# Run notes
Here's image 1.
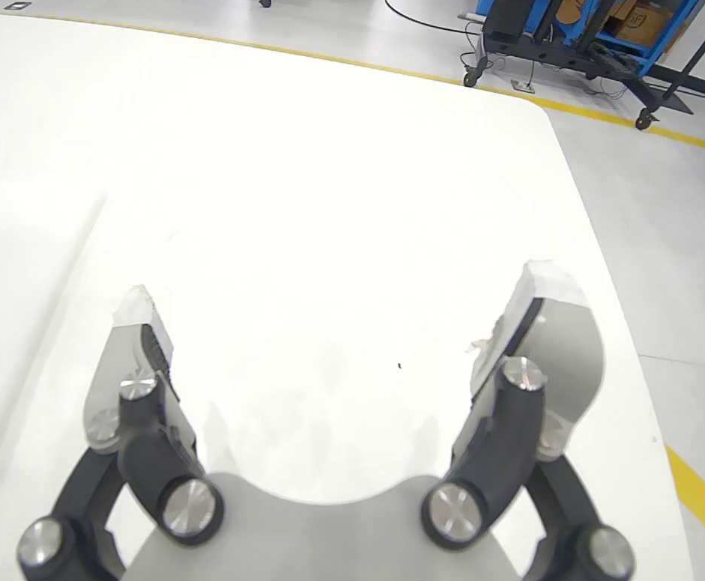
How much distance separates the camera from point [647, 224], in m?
about 1.44 m
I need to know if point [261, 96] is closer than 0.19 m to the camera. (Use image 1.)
no
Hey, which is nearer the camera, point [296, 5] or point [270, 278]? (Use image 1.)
point [270, 278]
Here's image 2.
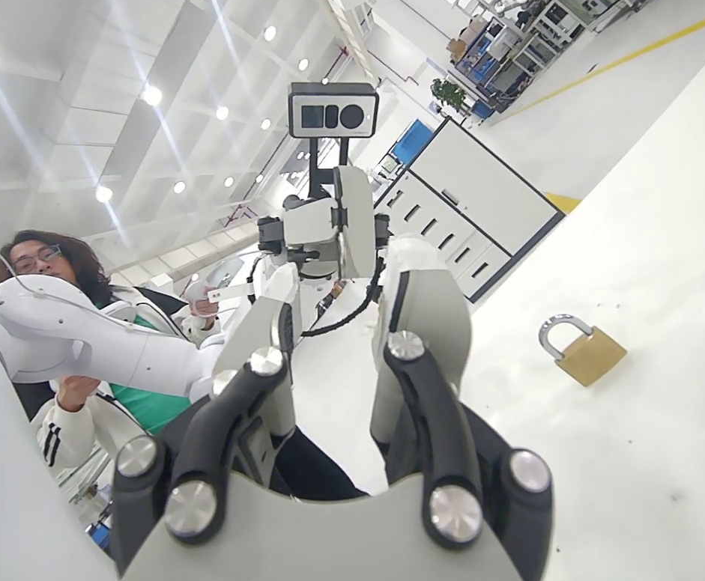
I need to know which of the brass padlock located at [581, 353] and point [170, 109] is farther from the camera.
point [170, 109]
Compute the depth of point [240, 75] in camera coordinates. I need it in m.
about 4.59 m
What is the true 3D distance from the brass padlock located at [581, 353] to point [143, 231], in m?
about 6.01 m
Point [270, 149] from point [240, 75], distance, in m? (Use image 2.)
about 1.69 m
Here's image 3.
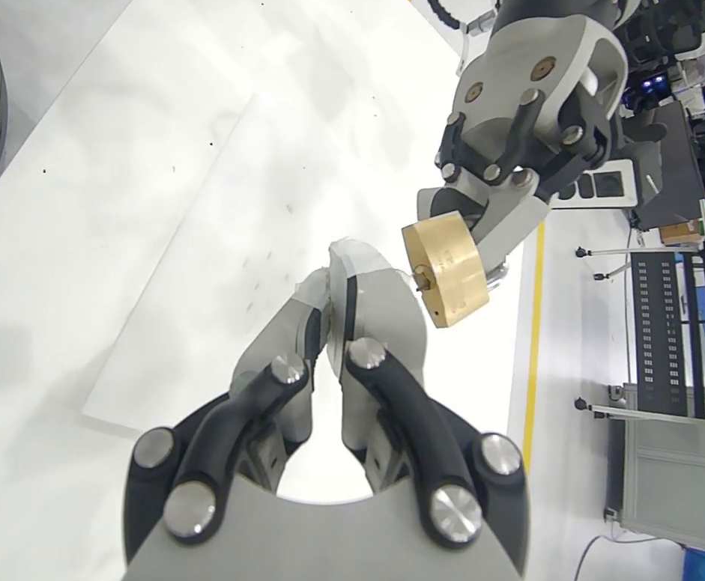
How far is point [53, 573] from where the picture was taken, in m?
about 0.19 m
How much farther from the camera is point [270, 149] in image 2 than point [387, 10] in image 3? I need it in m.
5.75 m
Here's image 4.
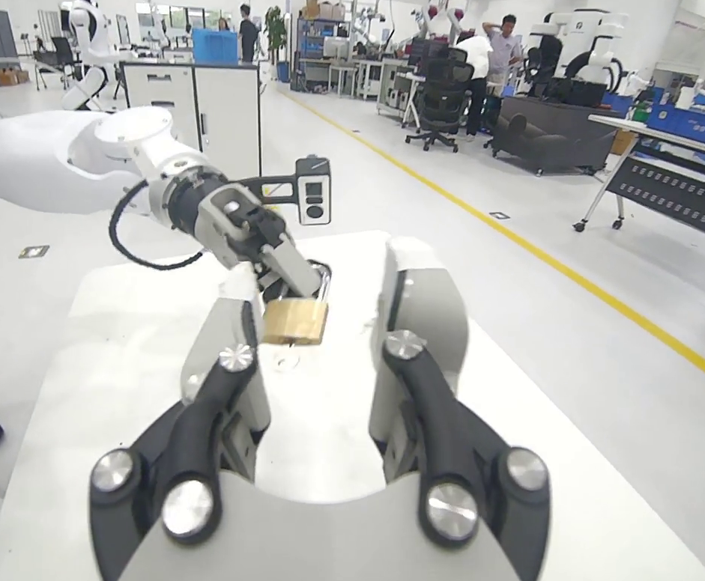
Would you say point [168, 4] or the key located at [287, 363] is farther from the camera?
point [168, 4]
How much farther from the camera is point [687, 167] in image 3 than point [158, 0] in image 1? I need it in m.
1.19 m
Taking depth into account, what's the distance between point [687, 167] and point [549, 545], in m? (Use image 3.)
about 3.18 m
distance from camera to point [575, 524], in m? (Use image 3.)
about 2.21 m
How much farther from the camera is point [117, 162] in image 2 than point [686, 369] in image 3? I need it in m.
1.81 m
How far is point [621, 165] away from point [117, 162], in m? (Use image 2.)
about 4.91 m
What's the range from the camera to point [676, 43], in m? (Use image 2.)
about 2.33 m
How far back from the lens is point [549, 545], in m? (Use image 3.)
about 1.97 m
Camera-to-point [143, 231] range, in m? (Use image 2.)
about 5.16 m
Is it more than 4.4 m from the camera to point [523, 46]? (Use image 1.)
no
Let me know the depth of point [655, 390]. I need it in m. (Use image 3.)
about 2.16 m
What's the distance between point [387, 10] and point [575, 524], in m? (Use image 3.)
about 2.77 m
